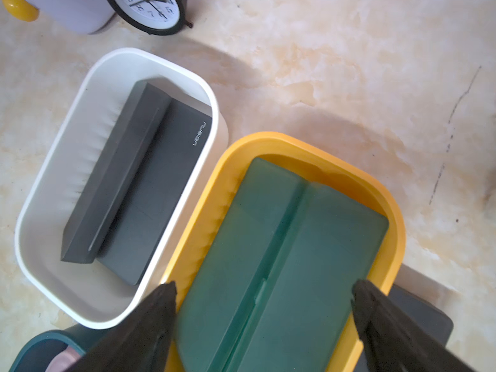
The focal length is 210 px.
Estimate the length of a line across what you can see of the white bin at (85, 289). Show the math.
True size ≈ 24.5 cm
Edges: (59, 306), (178, 66)
Size in the image = √((178 − 59)² + (306 − 66)²) = 268 px
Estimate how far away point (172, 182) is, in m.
0.239
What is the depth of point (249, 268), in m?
0.186
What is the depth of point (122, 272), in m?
0.235
